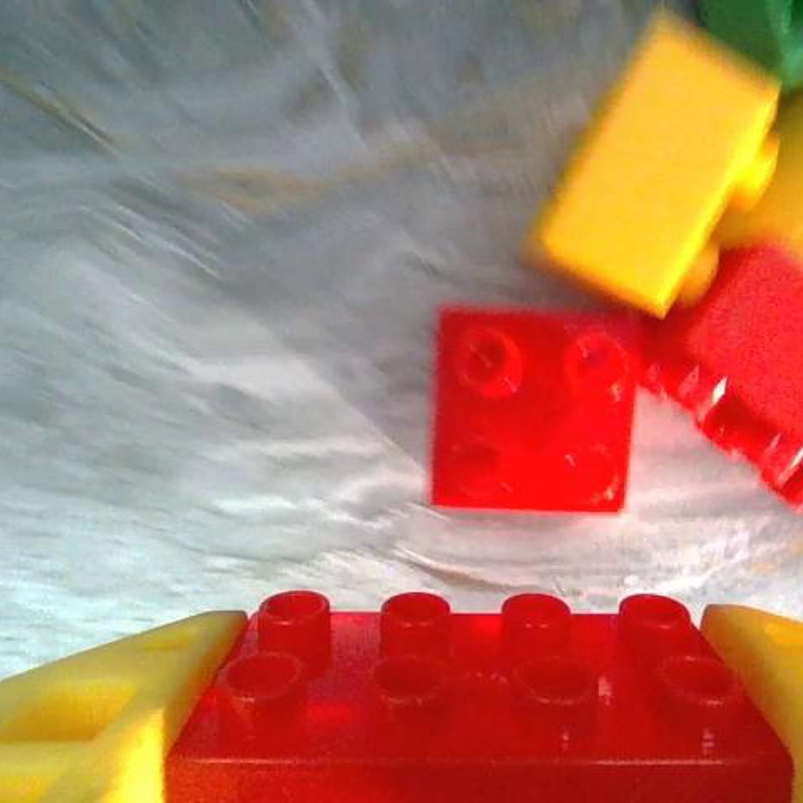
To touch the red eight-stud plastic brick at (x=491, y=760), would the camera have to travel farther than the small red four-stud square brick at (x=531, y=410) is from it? No
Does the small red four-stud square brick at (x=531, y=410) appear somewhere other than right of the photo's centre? No
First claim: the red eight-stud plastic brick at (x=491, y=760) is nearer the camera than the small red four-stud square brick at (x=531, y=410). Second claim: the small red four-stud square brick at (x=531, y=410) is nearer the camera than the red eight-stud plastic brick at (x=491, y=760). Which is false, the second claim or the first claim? The second claim
